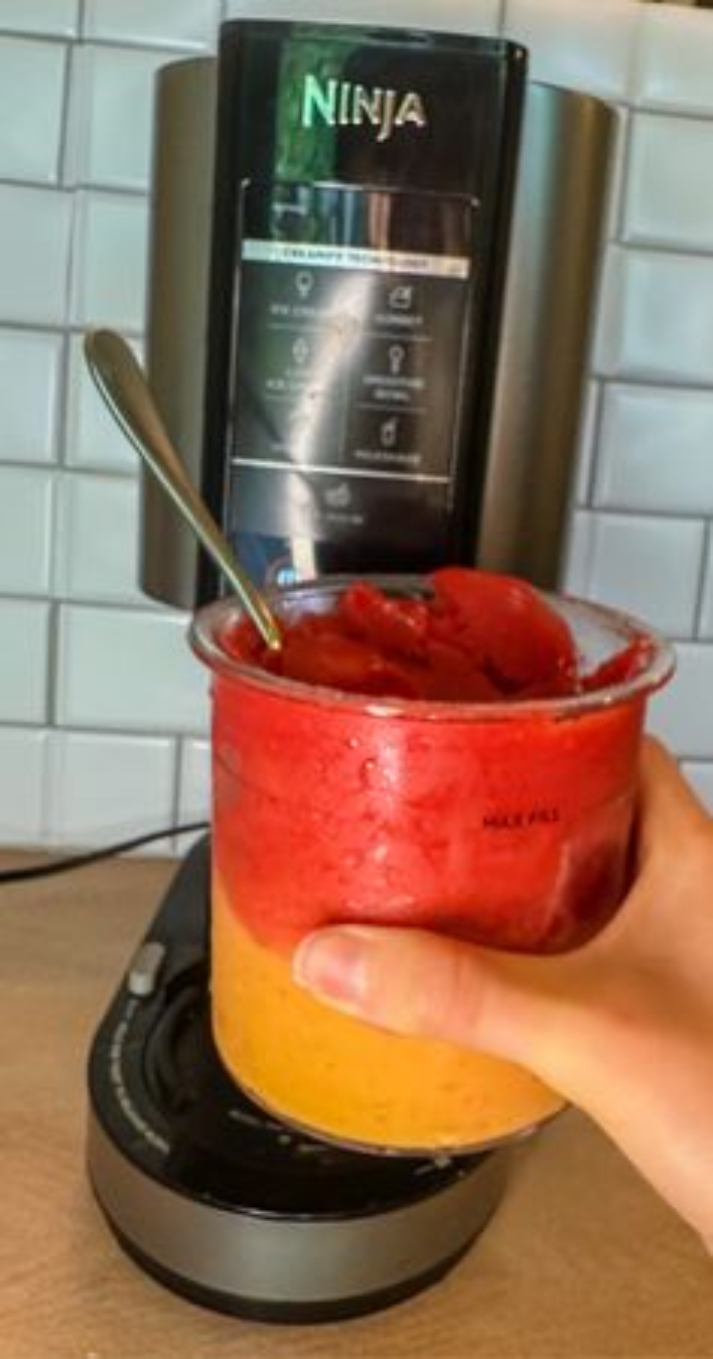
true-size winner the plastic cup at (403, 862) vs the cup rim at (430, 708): The plastic cup
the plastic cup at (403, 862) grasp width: 88 millimeters
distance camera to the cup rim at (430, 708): 543 millimeters
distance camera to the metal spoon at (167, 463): 607 millimeters
